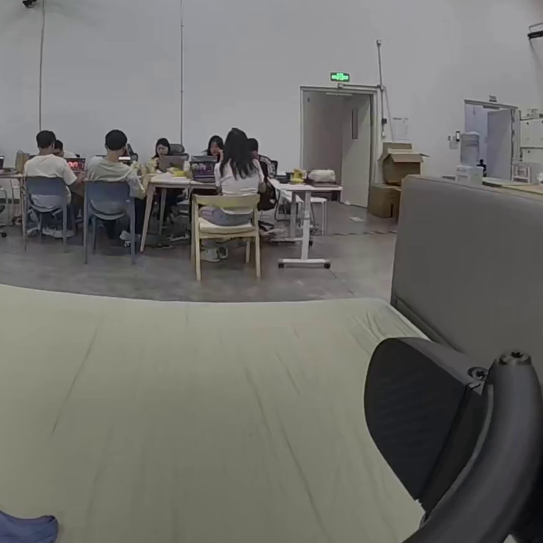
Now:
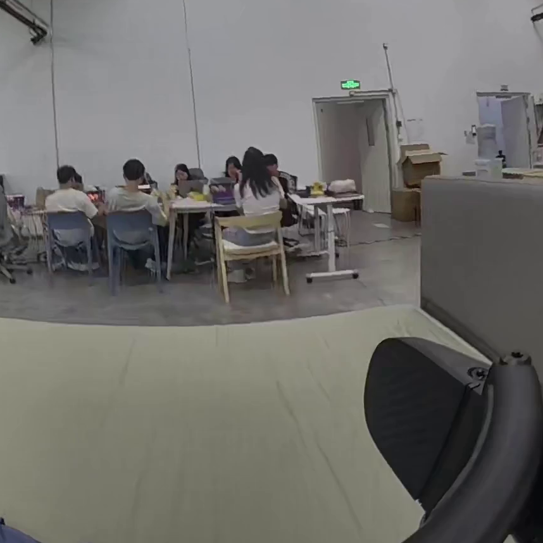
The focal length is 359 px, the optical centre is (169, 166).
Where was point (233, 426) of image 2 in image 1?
[199, 405]
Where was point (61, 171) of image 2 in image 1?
[42, 135]
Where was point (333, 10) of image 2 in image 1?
[331, 1]
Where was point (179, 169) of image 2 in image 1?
[160, 143]
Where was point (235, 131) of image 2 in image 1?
[218, 113]
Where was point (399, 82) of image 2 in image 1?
[388, 80]
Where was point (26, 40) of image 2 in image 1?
[18, 2]
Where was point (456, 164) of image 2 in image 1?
[437, 167]
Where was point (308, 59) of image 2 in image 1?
[300, 47]
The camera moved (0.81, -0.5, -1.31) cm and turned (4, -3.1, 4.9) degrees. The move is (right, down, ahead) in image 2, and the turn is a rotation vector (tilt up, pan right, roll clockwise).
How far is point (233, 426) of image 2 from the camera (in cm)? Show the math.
Match in image 1: (199, 405)
Lens distortion: too large to triangulate
Depth ≈ 69.6 cm
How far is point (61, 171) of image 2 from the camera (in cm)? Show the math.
Match in image 1: (42, 135)
Lens distortion: small
Without the rotation = (42, 135) rotated by (-4, 3.1, -4.9) degrees = (63, 170)
Parallax in x = 63 - 61 = 2 px, too small to triangulate
Depth ≈ 365.0 cm
